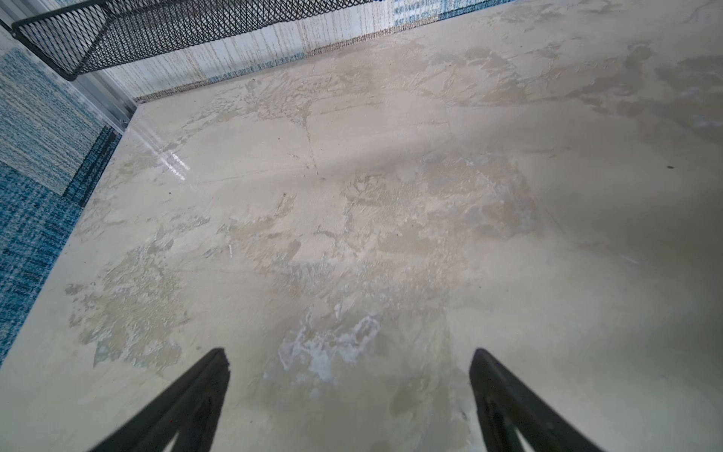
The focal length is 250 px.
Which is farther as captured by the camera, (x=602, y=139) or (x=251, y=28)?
(x=251, y=28)

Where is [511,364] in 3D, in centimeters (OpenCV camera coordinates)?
(9.0, 7.5, 14.0)

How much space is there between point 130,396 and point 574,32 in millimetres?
508

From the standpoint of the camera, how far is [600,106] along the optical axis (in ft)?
0.72

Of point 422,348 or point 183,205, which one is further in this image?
point 183,205

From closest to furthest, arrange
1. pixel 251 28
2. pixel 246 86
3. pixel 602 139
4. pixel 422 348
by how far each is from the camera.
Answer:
pixel 422 348
pixel 602 139
pixel 251 28
pixel 246 86

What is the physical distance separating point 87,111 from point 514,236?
549 mm

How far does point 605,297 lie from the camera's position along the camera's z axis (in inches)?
5.81

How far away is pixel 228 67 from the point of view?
37.3 cm

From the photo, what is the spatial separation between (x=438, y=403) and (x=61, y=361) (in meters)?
0.27

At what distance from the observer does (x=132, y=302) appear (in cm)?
20.5

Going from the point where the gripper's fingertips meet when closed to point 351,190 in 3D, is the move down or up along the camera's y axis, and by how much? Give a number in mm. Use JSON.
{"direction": "up", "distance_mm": 74}

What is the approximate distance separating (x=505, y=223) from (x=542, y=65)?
0.627 ft

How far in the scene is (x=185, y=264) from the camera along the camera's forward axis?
214 mm

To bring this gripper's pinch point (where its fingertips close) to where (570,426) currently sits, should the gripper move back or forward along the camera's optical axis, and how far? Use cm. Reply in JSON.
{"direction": "back", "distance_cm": 3.3}

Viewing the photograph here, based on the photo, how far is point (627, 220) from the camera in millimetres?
167

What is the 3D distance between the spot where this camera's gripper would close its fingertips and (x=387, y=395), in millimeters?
68

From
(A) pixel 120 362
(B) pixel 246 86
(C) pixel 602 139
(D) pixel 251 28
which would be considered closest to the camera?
(A) pixel 120 362

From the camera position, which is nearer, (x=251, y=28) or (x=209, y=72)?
(x=251, y=28)

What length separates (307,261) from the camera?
19.5cm

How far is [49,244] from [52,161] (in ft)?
0.32

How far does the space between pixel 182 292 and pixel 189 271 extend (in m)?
0.02

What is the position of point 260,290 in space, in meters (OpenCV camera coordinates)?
(-0.067, 0.050, 0.190)

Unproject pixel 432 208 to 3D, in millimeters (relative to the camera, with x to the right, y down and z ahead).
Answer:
(65, -9, 199)

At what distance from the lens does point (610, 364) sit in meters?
0.13

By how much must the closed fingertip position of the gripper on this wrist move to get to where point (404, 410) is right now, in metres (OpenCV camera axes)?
(0.030, 0.047, 0.043)

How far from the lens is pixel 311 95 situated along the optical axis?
12.10 inches
